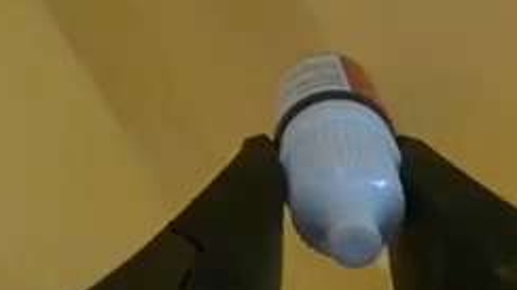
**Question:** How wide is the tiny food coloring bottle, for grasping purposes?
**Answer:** 1.6 cm.

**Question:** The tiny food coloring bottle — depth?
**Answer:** 9.1 cm.

